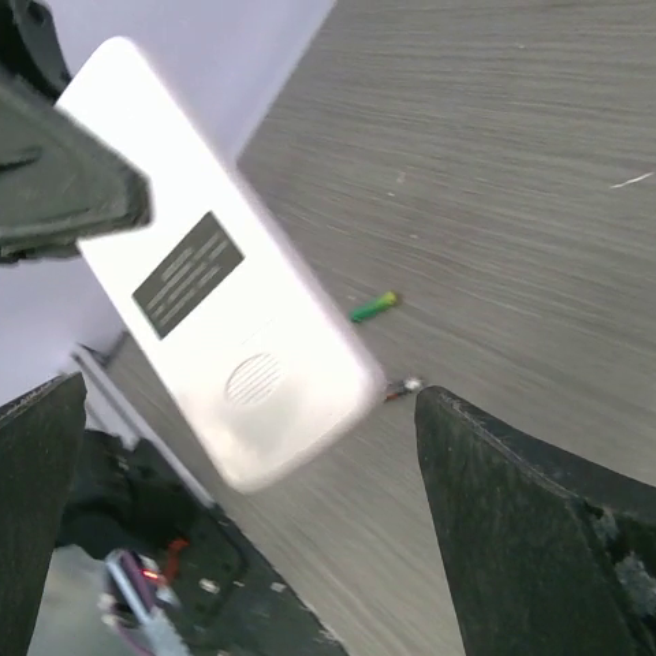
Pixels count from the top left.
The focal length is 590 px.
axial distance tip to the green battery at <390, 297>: 24.5 centimetres
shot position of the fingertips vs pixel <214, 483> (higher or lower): higher
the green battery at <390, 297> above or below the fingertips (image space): above
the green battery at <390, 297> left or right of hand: right
